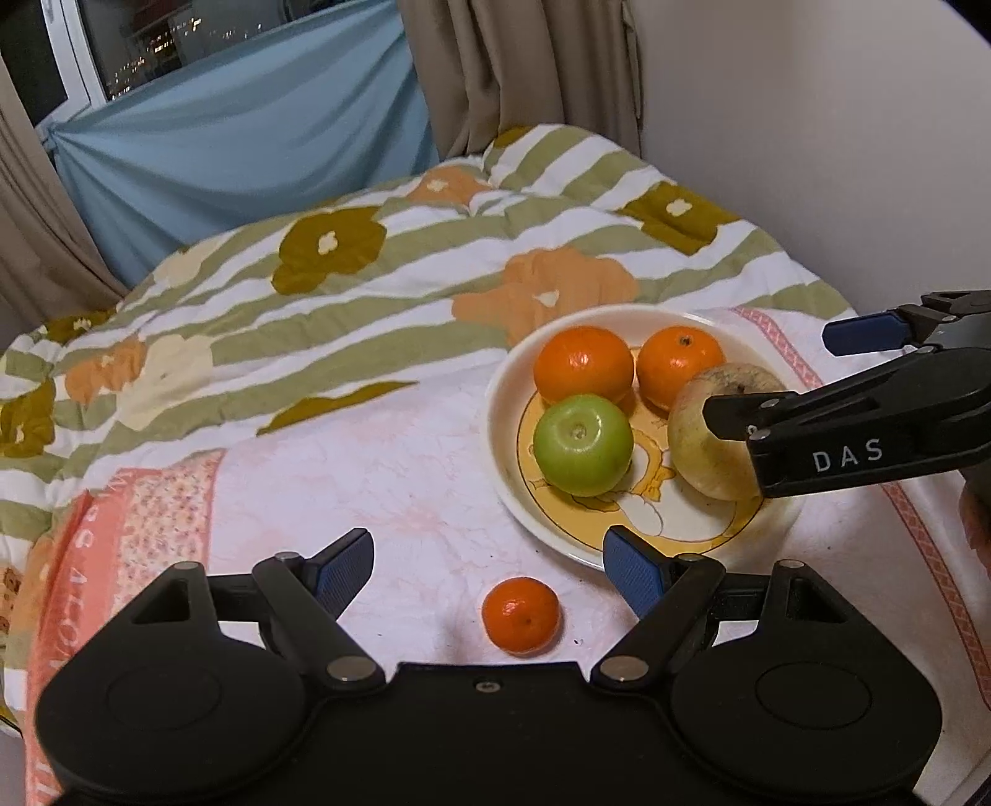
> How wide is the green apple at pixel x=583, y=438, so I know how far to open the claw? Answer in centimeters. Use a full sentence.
Measured across, the green apple at pixel x=583, y=438 comes to 5.2 centimeters.
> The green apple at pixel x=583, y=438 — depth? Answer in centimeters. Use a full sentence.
The z-distance from the camera to the green apple at pixel x=583, y=438 is 22.8 centimeters.
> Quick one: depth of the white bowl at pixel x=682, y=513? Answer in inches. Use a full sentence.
Measured from the camera, the white bowl at pixel x=682, y=513 is 9.4 inches away.
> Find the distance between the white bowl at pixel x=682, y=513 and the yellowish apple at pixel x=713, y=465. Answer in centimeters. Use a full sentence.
The actual distance between the white bowl at pixel x=682, y=513 and the yellowish apple at pixel x=713, y=465 is close to 4.5 centimeters.
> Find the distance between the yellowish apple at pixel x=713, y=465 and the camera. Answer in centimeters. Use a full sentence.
In camera coordinates, the yellowish apple at pixel x=713, y=465 has a depth of 20.4 centimeters.
